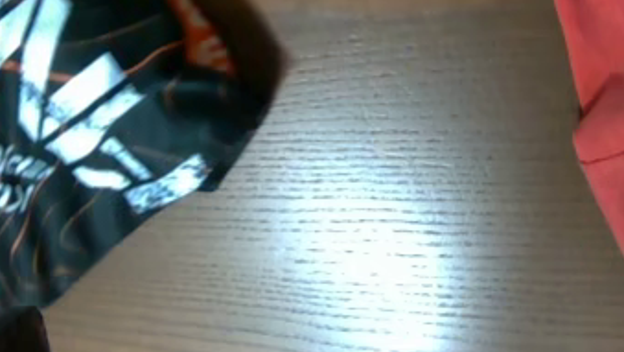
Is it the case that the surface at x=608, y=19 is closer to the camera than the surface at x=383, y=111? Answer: Yes
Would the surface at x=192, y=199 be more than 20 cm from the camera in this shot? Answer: Yes
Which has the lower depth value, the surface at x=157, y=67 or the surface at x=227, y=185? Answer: surface at x=157, y=67
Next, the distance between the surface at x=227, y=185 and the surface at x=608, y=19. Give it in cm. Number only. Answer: 17.1
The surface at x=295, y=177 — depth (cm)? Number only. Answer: 26.5
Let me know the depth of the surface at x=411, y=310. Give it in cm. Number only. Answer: 27.8
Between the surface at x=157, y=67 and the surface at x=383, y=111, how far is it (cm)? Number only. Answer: 9.0
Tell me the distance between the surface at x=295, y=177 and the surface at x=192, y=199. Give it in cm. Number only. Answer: 5.3
